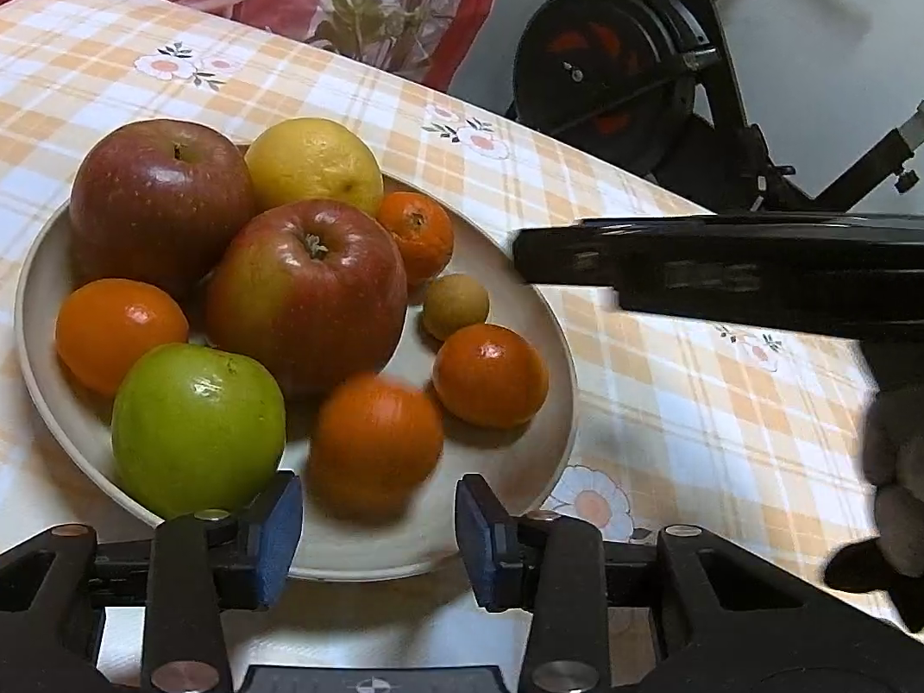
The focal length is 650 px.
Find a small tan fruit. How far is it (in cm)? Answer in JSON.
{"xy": [455, 306], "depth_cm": 24.7}
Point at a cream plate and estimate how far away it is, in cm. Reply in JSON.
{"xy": [510, 468], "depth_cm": 21.3}
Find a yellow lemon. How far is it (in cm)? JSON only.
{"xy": [316, 164], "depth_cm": 22.5}
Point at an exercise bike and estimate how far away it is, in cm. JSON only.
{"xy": [665, 69], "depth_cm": 116.3}
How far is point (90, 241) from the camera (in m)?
0.189
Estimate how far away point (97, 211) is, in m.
0.185
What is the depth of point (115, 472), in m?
0.166
